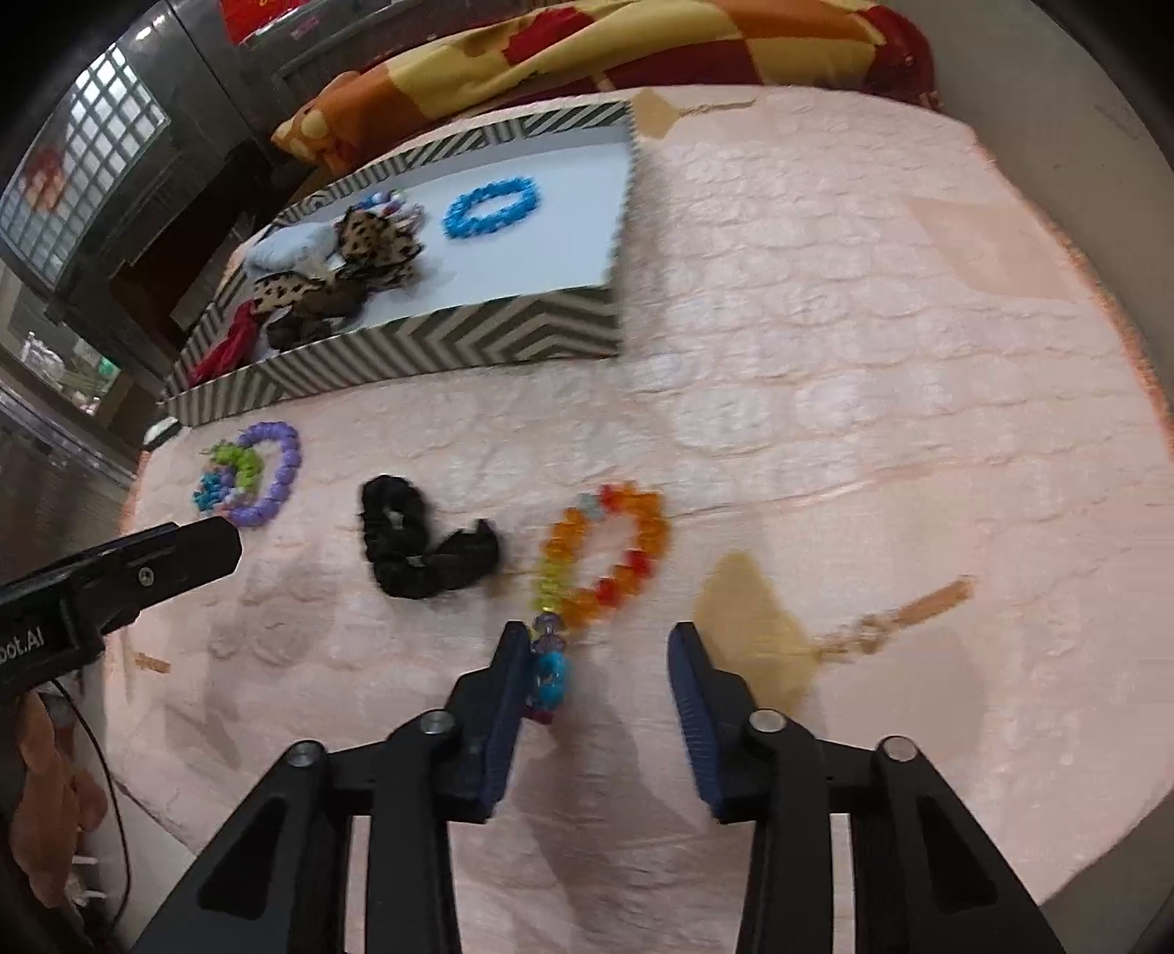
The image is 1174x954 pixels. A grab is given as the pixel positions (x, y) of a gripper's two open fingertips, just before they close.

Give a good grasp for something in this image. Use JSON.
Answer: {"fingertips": [[420, 646], [423, 445]]}

